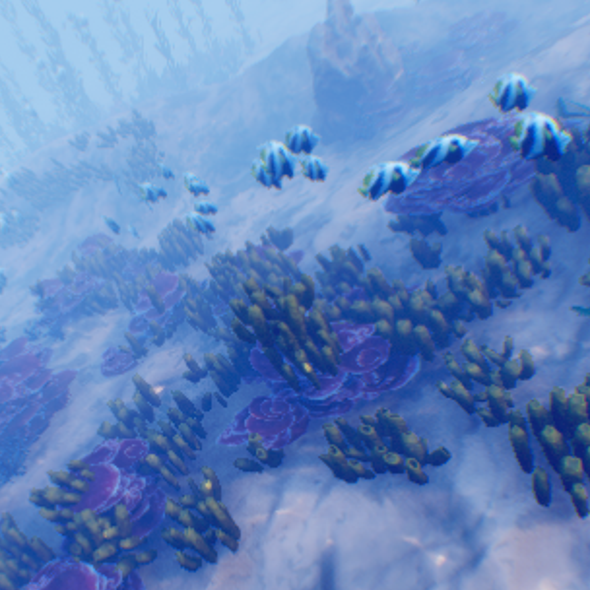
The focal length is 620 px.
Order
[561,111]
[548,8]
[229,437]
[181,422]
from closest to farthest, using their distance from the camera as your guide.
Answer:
[229,437] → [181,422] → [561,111] → [548,8]

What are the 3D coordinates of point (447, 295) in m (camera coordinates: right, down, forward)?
(1.72, 0.09, 7.85)

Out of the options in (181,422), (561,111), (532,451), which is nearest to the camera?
(532,451)

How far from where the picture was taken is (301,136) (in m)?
8.82

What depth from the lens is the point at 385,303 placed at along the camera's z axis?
26.3 ft

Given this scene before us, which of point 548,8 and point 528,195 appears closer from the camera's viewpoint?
point 528,195

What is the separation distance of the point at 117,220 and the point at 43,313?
517 centimetres

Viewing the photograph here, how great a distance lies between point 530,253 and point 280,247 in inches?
203

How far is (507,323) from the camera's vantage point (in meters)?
7.70

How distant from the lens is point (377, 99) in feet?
53.1

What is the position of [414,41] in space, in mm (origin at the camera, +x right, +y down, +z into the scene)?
(2866, -6390, 18348)

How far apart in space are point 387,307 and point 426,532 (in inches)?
112

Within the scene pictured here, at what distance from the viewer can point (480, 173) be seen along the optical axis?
8.78m

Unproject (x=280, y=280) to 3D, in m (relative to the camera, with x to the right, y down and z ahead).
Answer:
(-0.29, -0.16, 9.90)

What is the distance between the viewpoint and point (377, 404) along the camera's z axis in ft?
25.4

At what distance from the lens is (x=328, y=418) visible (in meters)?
7.91

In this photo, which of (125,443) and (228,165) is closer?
(125,443)

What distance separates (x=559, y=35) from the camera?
12.4m

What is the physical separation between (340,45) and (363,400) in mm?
10755

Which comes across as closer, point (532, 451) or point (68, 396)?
point (532, 451)

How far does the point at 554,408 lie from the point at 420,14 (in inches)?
606

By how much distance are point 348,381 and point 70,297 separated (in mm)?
8487

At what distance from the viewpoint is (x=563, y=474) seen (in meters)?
5.71
